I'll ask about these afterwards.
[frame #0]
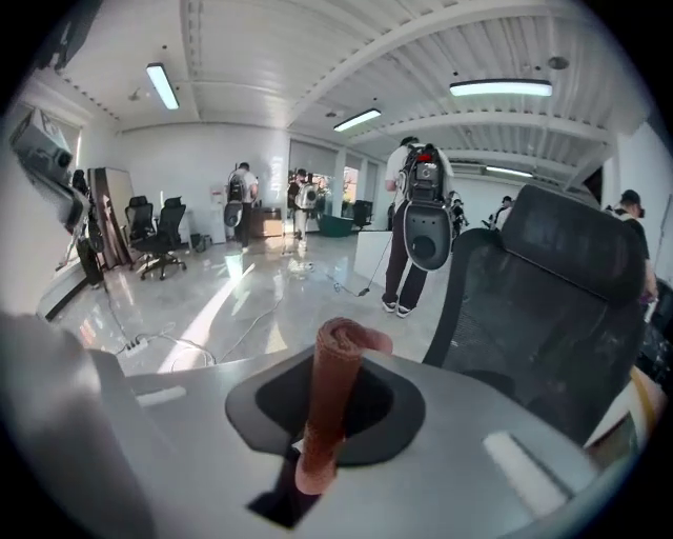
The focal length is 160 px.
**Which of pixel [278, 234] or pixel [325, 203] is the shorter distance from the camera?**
pixel [278, 234]

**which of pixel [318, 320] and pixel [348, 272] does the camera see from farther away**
pixel [348, 272]

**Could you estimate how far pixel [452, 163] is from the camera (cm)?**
around 371cm

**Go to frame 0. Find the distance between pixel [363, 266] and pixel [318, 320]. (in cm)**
around 119cm

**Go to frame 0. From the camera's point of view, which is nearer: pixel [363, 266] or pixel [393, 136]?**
pixel [363, 266]

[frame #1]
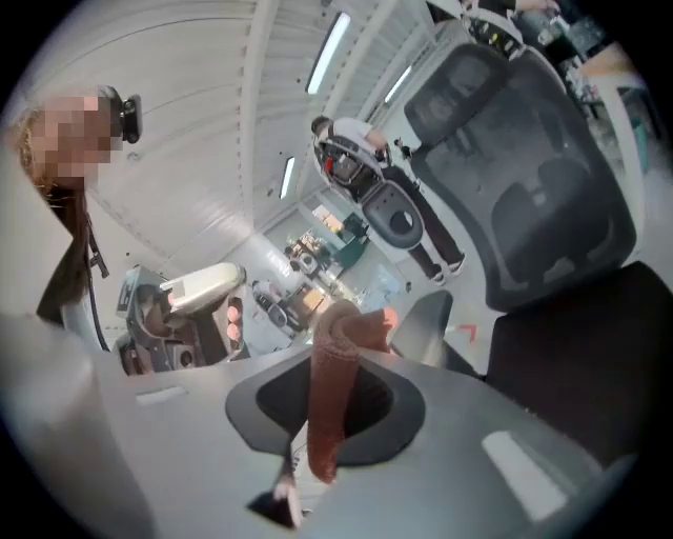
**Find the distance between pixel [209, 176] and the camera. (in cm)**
around 187cm

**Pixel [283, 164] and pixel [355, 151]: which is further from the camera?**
pixel [283, 164]

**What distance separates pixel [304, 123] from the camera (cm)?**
around 256cm

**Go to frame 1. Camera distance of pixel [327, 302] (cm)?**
around 419cm

